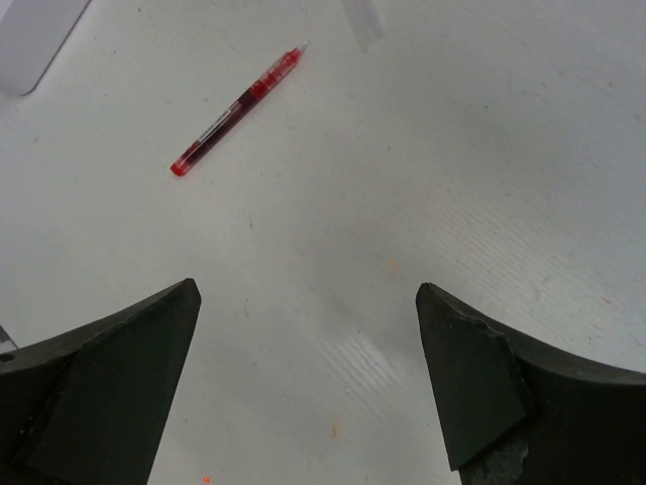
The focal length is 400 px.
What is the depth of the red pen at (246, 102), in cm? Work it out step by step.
Actual span ≈ 12.4 cm
Endpoints: (174, 173), (308, 41)
Span in pixels = √((308 − 174)² + (173 − 41)²) = 188 px
Distance = focal length × actual span / span in pixels = 400 × 12.4 / 188 = 26.4 cm
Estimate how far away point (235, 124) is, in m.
0.27
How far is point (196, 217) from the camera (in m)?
0.27
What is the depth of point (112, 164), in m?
0.29
